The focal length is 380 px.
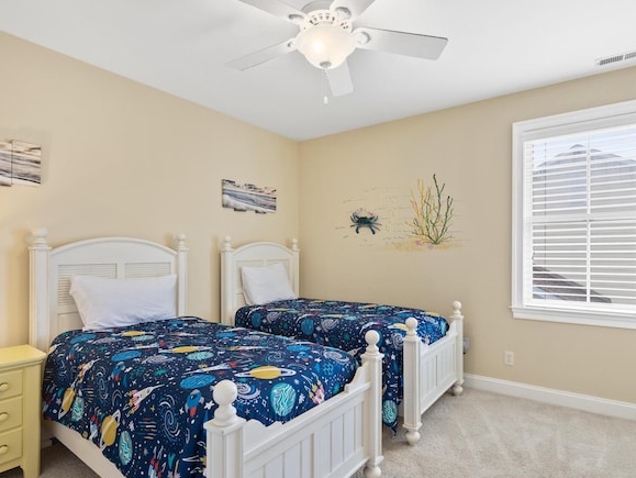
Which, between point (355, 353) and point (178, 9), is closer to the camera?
point (178, 9)

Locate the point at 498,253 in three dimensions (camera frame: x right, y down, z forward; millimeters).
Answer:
(1545, 123, 3187)

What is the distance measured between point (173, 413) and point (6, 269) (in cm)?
171

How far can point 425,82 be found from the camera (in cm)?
297

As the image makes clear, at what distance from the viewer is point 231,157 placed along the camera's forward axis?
12.4 feet

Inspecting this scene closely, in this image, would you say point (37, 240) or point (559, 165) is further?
point (559, 165)

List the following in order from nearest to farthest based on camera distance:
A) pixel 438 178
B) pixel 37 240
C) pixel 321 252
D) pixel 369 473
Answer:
pixel 369 473 < pixel 37 240 < pixel 438 178 < pixel 321 252

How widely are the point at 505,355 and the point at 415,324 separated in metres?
1.32

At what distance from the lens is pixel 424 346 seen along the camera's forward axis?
99.8 inches

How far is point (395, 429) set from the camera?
2.35 meters

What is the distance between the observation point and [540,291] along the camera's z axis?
120 inches

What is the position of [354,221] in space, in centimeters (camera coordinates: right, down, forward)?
(40, -19, 409)

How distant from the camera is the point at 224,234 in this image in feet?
12.1

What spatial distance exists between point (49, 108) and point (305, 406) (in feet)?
8.34

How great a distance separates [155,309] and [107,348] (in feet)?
2.47

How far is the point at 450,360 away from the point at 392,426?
0.91m

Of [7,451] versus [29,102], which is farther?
[29,102]

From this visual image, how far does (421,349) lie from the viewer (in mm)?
2449

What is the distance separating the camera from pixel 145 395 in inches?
61.0

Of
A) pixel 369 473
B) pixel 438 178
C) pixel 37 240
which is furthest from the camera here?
pixel 438 178

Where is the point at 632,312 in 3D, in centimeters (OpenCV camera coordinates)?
(226, 53, 263)

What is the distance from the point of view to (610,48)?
243 cm

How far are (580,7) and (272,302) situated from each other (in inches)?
122
